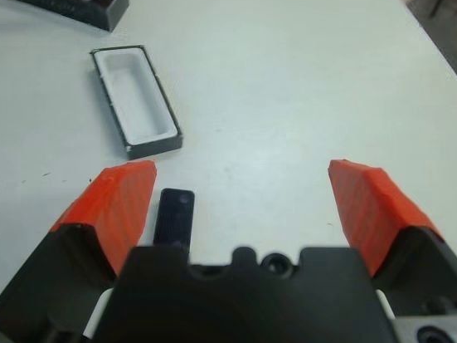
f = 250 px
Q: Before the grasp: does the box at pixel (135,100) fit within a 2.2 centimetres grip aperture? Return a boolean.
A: False
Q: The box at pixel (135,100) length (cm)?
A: 10.8 centimetres.
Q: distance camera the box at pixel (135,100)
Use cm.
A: 23.6 centimetres.
